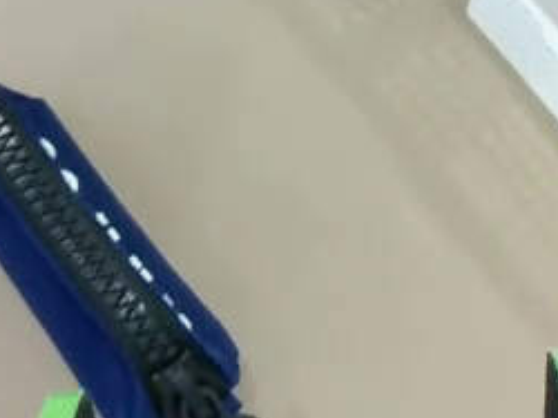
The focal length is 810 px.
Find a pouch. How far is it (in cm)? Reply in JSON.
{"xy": [92, 262], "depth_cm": 36.2}
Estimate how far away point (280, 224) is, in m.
0.469
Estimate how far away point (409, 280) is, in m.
0.462
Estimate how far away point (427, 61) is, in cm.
50.7
